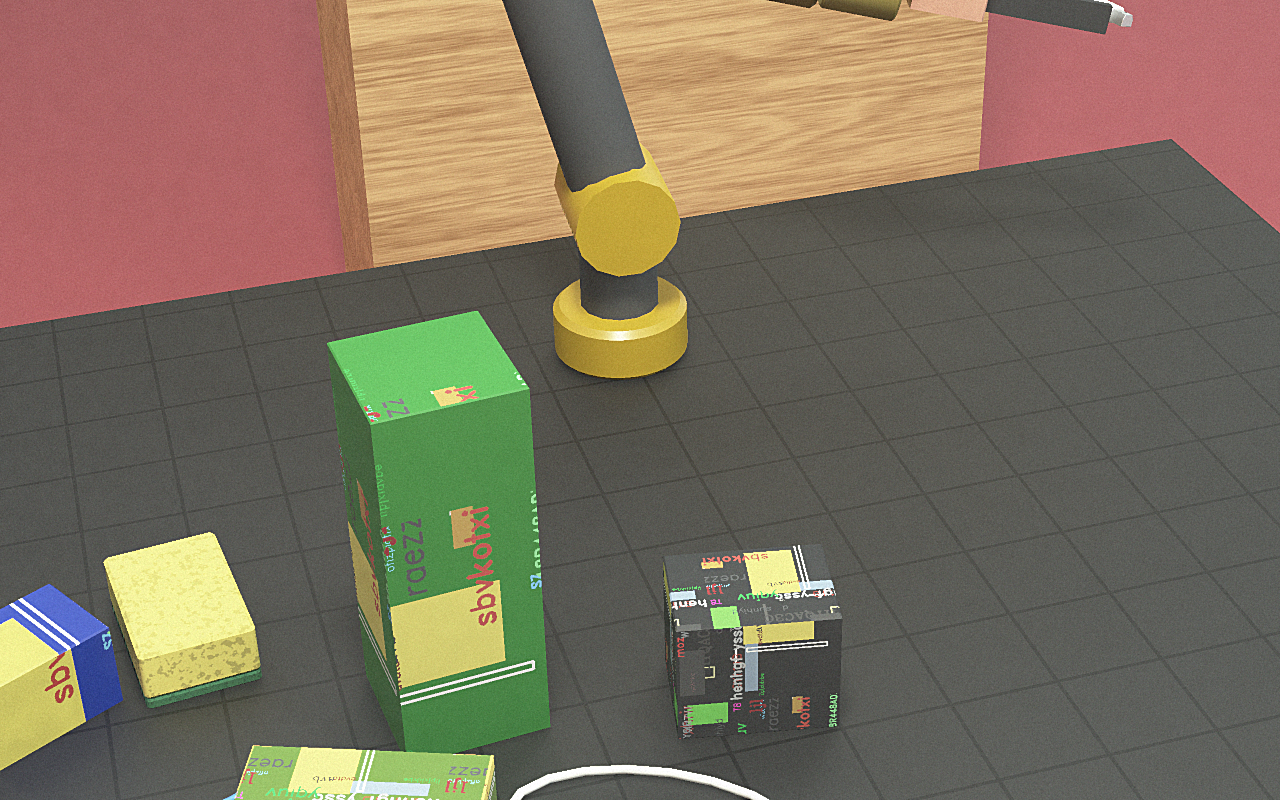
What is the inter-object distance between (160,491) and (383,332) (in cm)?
30.5

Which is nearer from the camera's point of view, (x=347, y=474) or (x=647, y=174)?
(x=347, y=474)

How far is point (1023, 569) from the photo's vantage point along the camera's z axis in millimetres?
1197

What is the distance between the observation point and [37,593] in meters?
1.121

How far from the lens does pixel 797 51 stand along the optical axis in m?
2.372

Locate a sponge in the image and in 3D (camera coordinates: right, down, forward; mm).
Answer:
(182, 620), at (-232, 112, 1122)

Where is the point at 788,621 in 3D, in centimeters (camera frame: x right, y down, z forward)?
(7.1, 10.6, 105.5)

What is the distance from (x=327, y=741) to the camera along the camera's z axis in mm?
1093

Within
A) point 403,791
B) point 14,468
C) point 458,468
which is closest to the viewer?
point 403,791

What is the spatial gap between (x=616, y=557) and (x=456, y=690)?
17.8cm

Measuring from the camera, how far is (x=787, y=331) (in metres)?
1.414

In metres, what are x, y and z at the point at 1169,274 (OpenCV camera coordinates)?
(0.350, -0.083, 1.464)

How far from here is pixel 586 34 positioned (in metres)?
1.262

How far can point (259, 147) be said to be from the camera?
3.159 m

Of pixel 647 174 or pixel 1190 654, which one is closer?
pixel 1190 654

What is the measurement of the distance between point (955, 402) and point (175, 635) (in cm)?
49.5

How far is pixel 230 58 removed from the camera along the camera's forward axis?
11.243 feet

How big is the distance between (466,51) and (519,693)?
129.0 cm
